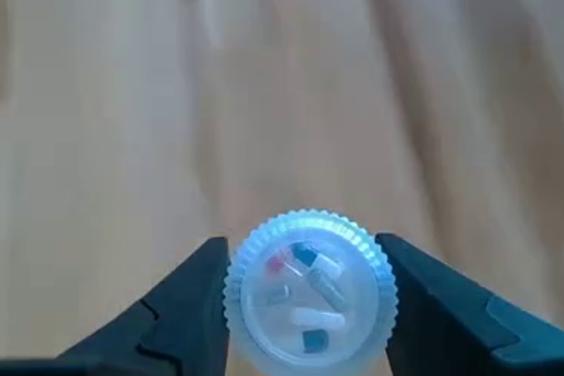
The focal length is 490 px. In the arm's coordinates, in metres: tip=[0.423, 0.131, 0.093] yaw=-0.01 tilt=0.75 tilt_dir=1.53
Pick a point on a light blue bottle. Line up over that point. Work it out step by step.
Light blue bottle: at (310, 299)
Going straight down, the gripper lands at: (306, 255)
Gap right in the image ≈ -0.002 m
Gap up in the image ≈ -0.012 m
Image right, in the arm's axes = (cos(yaw), sin(yaw)) = (cos(-0.01), sin(-0.01)) = (1.000, -0.010)
Image up, in the arm's axes = (-sin(yaw), cos(yaw)) = (0.010, 1.000)
Move = gap right × image right + gap up × image up = -0.002 × (1.000, -0.010) + (-0.012) × (0.010, 1.000) = (-0.002, -0.012) m
Target = tip + move = (0.423, 0.131) + (-0.002, -0.012) = (0.421, 0.119) m
Length of the move = √((-0.002)² + (-0.012)²) = 0.012 m
Lined up to begin with (within 0.02 m)? 0.012 < 0.02, so yes
